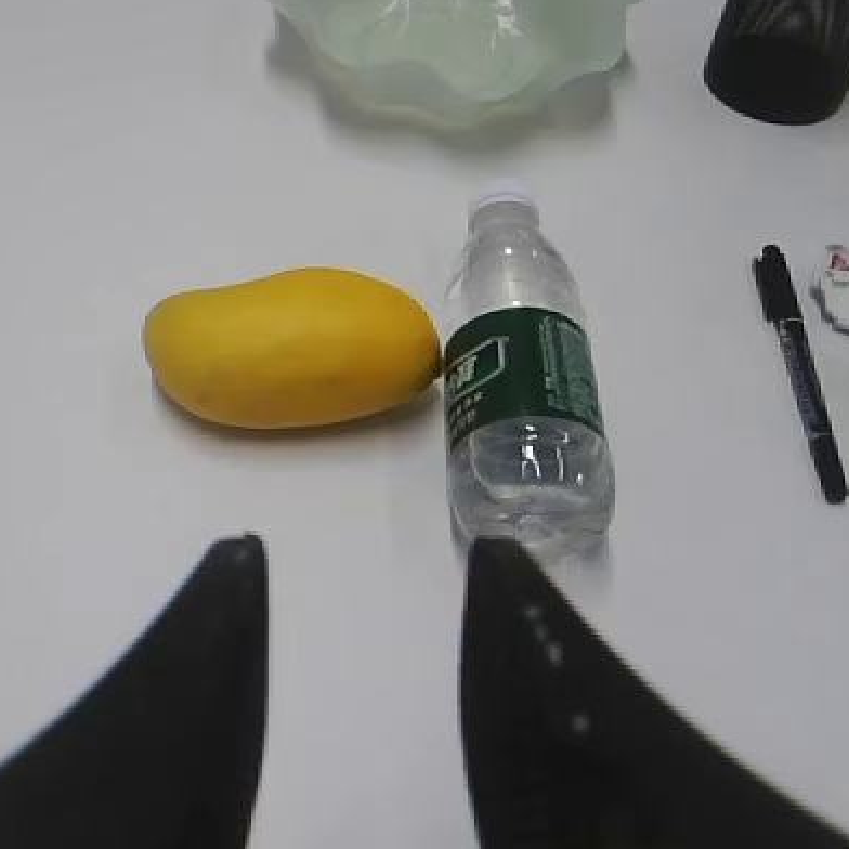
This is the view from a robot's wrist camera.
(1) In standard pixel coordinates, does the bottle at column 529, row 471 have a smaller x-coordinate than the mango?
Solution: no
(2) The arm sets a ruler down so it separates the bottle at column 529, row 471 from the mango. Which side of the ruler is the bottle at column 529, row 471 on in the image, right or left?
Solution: right
